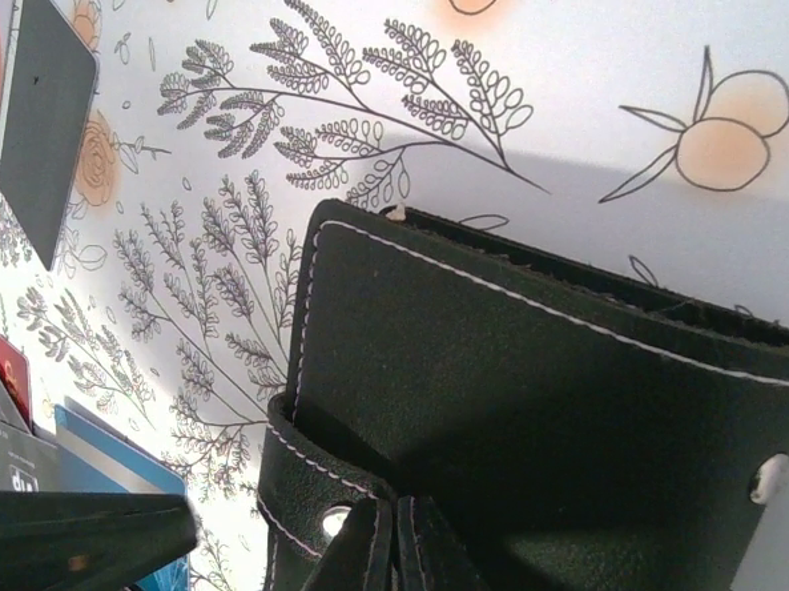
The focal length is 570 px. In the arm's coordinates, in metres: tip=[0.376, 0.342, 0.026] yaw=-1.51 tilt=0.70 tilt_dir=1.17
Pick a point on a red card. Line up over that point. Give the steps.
Red card: pixel (11, 365)
Going straight down, the gripper lands at: (460, 491)
Offset right in the image ~ -0.237 m
Offset up in the image ~ -0.006 m (as if seen from straight overhead; perspective puts the point's pixel above the landing spot)
Image right, in the arm's axes = (cos(yaw), sin(yaw)) = (cos(-1.51), sin(-1.51)) = (0.061, -0.998)
Image up, in the arm's axes = (-sin(yaw), cos(yaw)) = (0.998, 0.061)
Move = offset right * image right + offset up * image up = -0.237 * (0.061, -0.998) + (-0.006) * (0.998, 0.061) = (-0.020, 0.236) m
New position = tip + move = (0.376, 0.342) + (-0.020, 0.236) = (0.356, 0.578) m
Length of the move = sqrt((-0.020)**2 + 0.236**2) = 0.237 m
Lined up to begin with (within 0.02 m)? 0.237 >= 0.02, so no
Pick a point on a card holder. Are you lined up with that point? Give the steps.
Card holder: pixel (552, 395)
Going straight down, the gripper lands at: (460, 491)
Offset right in the image ~ 0.025 m
Offset up in the image ~ 0.028 m
Image right, in the arm's axes = (cos(yaw), sin(yaw)) = (cos(-1.51), sin(-1.51)) = (0.061, -0.998)
Image up, in the arm's axes = (-sin(yaw), cos(yaw)) = (0.998, 0.061)
Move = offset right * image right + offset up * image up = 0.025 * (0.061, -0.998) + 0.028 * (0.998, 0.061) = (0.029, -0.023) m
New position = tip + move = (0.376, 0.342) + (0.029, -0.023) = (0.405, 0.319) m
Length of the move = sqrt(0.029**2 + (-0.023)**2) = 0.037 m
Lined up (within 0.02 m)? 0.037 >= 0.02, so no
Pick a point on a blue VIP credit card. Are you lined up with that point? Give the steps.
Blue VIP credit card: pixel (105, 466)
Going straight down, the gripper lands at: (460, 491)
Offset right in the image ~ -0.148 m
Offset up in the image ~ -0.031 m (as if seen from straight overhead; perspective puts the point's pixel above the landing spot)
Image right, in the arm's axes = (cos(yaw), sin(yaw)) = (cos(-1.51), sin(-1.51)) = (0.061, -0.998)
Image up, in the arm's axes = (-sin(yaw), cos(yaw)) = (0.998, 0.061)
Move = offset right * image right + offset up * image up = -0.148 * (0.061, -0.998) + (-0.031) * (0.998, 0.061) = (-0.040, 0.146) m
New position = tip + move = (0.376, 0.342) + (-0.040, 0.146) = (0.336, 0.488) m
Length of the move = sqrt((-0.040)**2 + 0.146**2) = 0.151 m
Lined up (within 0.02 m)? 0.151 >= 0.02, so no
